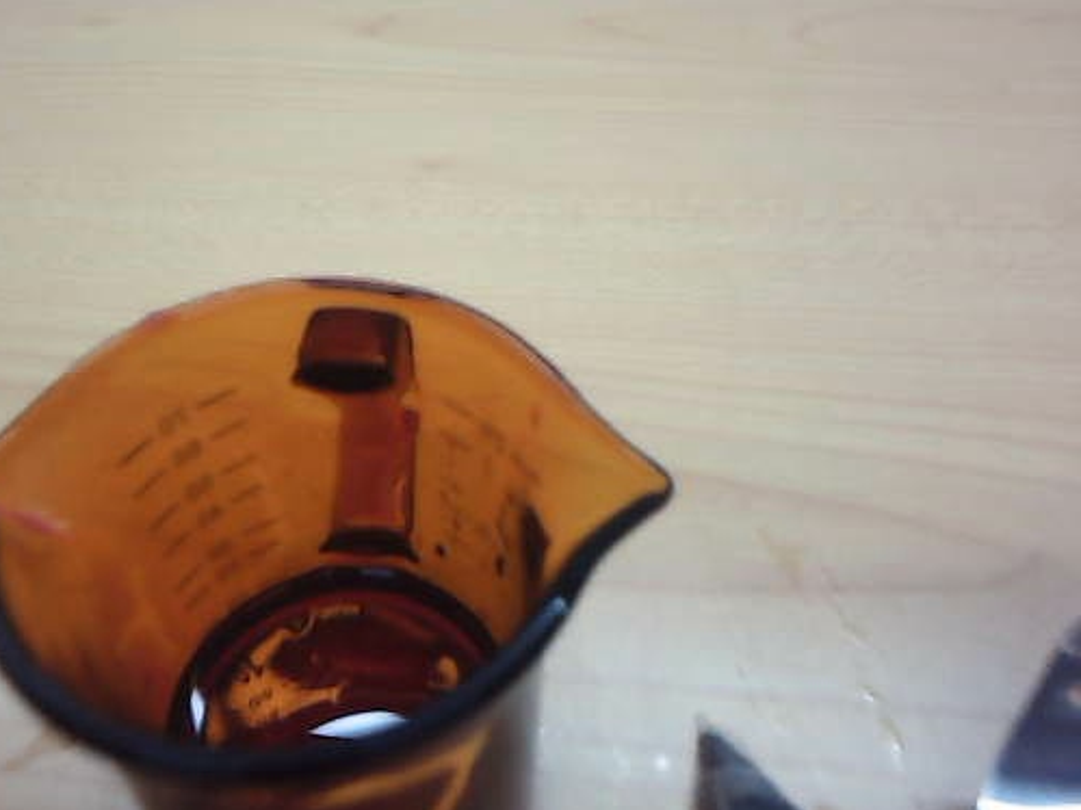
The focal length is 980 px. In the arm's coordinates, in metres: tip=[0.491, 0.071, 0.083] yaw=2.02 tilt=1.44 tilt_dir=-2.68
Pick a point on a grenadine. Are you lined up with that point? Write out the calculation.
Grenadine: pixel (328, 668)
Going straight down, the gripper lands: below the image
Gap right in the image ≈ -0.004 m
Gap up in the image ≈ 0.033 m
Image right, in the arm's axes = (cos(yaw), sin(yaw)) = (cos(2.02), sin(2.02)) = (-0.434, 0.901)
Image up, in the arm's axes = (-sin(yaw), cos(yaw)) = (-0.901, -0.434)
Move = gap right · image right + gap up · image up = -0.004 · (-0.434, 0.901) + 0.033 · (-0.901, -0.434) = (-0.028, -0.018) m
New position = tip + move = (0.491, 0.071) + (-0.028, -0.018) = (0.463, 0.053) m
Distance to move = √((-0.028)² + (-0.018)²) = 0.033 m
Lined up (within 0.02 m)? 0.033 ≥ 0.02, so no
